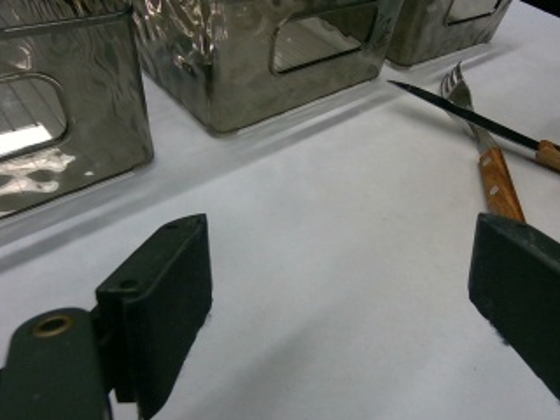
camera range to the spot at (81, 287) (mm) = 153
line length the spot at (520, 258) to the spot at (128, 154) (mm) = 170
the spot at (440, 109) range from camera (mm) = 270
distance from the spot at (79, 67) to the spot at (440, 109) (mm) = 229
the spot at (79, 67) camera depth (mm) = 146
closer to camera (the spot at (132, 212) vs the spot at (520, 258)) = spot at (520, 258)
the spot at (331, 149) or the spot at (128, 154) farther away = spot at (331, 149)
